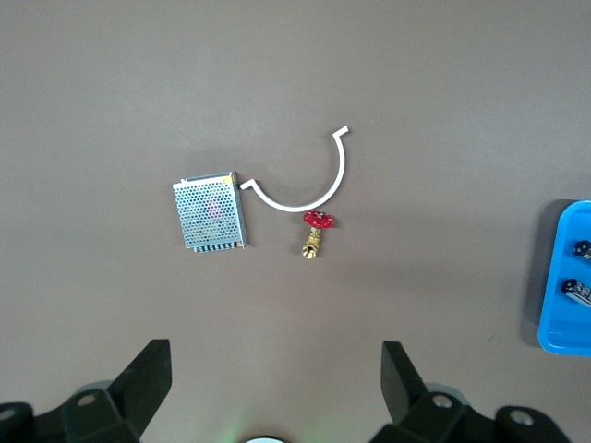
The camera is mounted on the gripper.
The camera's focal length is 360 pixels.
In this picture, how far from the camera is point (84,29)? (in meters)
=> 0.583 m.
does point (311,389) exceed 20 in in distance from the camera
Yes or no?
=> Yes.
